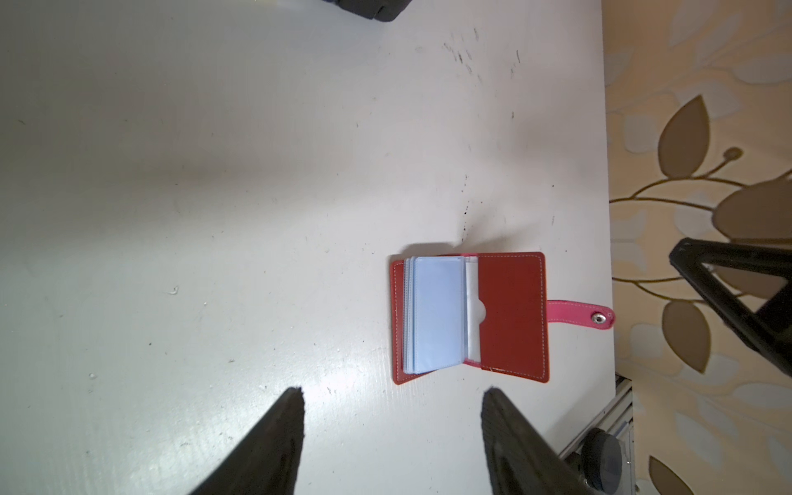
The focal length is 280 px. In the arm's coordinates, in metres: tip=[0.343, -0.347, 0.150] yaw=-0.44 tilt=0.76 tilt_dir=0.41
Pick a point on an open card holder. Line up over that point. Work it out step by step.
Open card holder: at (469, 318)
Going straight down, the gripper lands at: (303, 331)
Gap right in the picture ≈ 0.154 m
Gap up in the picture ≈ -0.001 m
Picture right, in the arm's axes = (cos(yaw), sin(yaw)) = (cos(-0.44), sin(-0.44)) = (0.905, -0.426)
Picture up, in the arm's axes = (-sin(yaw), cos(yaw)) = (0.426, 0.905)
Move = gap right × picture right + gap up × picture up = 0.154 × (0.905, -0.426) + (-0.001) × (0.426, 0.905) = (0.139, -0.067) m
New position = tip + move = (0.343, -0.347) + (0.139, -0.067) = (0.482, -0.414) m
Distance to move = √(0.139² + (-0.067)²) = 0.154 m
Lined up already (within 0.02 m)? 0.154 ≥ 0.02, so no
